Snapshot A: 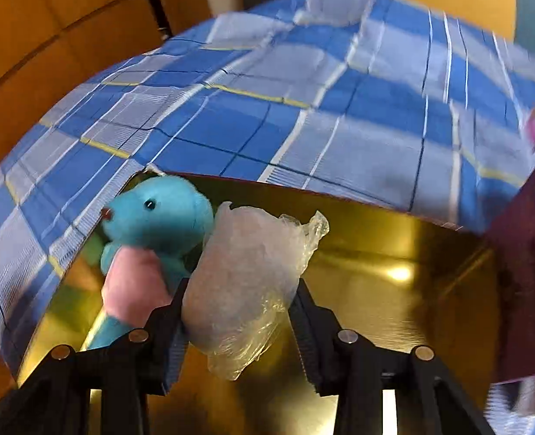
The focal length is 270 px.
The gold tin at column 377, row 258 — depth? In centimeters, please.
17.8 centimeters

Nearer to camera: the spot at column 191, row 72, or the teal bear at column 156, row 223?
the teal bear at column 156, row 223

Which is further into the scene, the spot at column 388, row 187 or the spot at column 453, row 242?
the spot at column 388, row 187

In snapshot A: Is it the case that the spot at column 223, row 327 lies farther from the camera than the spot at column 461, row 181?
no

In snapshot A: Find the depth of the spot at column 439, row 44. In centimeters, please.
33.7 centimeters

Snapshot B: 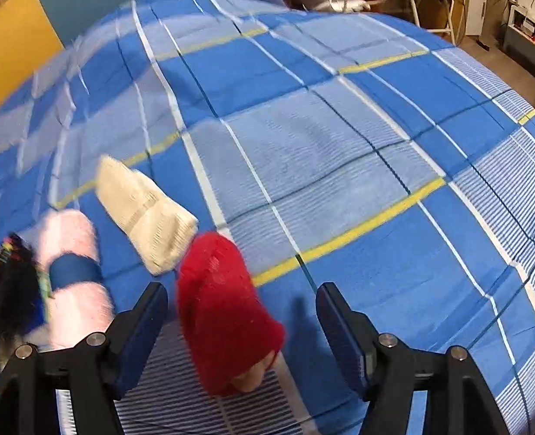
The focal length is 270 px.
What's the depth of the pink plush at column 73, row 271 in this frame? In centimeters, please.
15.1 centimeters

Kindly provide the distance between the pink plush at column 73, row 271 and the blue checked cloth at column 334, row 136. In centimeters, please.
22.8 centimeters

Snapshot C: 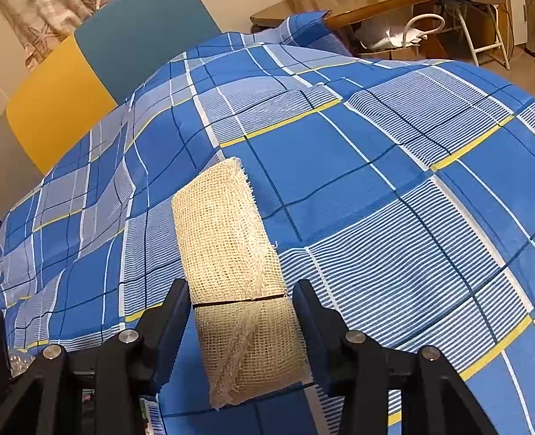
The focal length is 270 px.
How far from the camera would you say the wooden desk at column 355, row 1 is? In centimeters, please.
53.4 centimeters

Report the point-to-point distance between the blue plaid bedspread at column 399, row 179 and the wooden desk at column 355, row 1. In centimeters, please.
65.8 centimeters

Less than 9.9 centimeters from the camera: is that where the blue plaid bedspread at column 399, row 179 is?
no

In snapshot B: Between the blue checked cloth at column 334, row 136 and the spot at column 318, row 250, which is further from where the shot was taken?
the blue checked cloth at column 334, row 136

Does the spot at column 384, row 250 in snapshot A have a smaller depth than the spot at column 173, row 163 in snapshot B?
yes

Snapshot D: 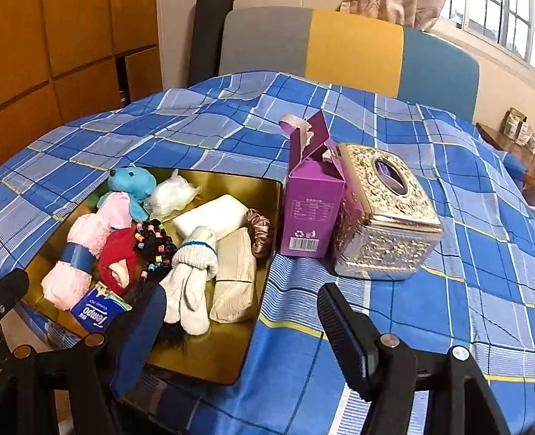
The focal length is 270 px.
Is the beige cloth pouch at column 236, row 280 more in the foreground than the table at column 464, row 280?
yes

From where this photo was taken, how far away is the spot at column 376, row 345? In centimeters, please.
7.6 centimeters

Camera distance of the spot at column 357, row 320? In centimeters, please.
8.7 centimeters

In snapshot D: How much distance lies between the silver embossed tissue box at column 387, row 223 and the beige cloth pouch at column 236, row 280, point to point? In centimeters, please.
16.5 centimeters

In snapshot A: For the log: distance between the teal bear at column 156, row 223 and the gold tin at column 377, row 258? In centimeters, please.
15.1 centimeters

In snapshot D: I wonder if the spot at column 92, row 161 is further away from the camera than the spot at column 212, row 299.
yes

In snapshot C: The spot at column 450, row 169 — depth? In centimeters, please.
20.5 centimeters

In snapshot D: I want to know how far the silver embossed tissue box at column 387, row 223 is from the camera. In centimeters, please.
25.4 centimeters

